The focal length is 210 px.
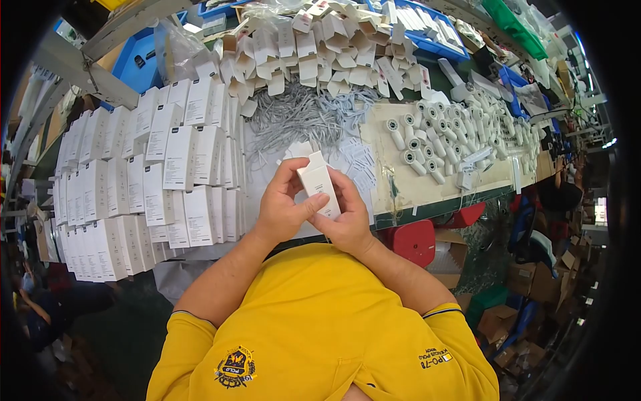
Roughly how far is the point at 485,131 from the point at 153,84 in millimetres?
1324

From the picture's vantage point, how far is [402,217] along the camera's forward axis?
2.117 feet

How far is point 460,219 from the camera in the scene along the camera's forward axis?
1024 millimetres

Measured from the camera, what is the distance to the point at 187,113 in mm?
350

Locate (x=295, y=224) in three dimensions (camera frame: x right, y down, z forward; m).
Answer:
(-0.021, 0.032, 0.295)

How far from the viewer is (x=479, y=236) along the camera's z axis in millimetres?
1483

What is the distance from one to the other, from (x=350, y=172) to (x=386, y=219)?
19.6cm

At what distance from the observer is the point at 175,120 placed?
0.324m

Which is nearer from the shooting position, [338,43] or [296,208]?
[296,208]

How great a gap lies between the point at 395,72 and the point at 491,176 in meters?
0.670

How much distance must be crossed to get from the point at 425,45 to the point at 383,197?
2.464 ft

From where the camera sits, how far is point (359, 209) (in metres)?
0.312

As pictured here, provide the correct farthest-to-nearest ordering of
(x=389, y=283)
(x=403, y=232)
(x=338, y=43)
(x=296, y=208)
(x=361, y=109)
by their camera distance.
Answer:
(x=403, y=232), (x=361, y=109), (x=338, y=43), (x=389, y=283), (x=296, y=208)

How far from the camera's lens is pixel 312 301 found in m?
0.251

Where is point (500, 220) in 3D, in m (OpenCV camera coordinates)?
(2.016, 0.197, 1.447)

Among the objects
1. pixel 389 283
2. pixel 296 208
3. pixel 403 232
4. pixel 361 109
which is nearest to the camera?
pixel 296 208

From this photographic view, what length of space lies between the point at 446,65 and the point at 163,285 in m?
1.987

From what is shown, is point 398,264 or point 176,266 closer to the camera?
point 398,264

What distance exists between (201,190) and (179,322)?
24.8 cm

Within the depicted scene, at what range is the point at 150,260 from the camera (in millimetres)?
335

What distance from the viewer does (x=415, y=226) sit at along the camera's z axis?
92.8 cm

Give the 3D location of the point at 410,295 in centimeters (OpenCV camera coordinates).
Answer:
(17.9, 16.6, 30.3)

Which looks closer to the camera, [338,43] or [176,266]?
[338,43]
